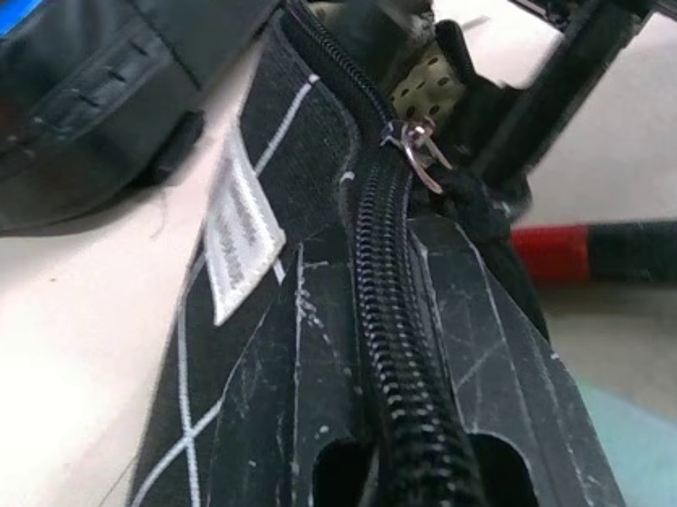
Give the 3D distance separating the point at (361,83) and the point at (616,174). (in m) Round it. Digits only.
0.15
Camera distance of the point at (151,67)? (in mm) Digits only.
350
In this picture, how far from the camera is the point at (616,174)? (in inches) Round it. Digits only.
9
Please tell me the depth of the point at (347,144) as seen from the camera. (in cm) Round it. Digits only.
11
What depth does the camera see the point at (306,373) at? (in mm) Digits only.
65
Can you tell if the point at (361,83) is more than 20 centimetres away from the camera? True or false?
False
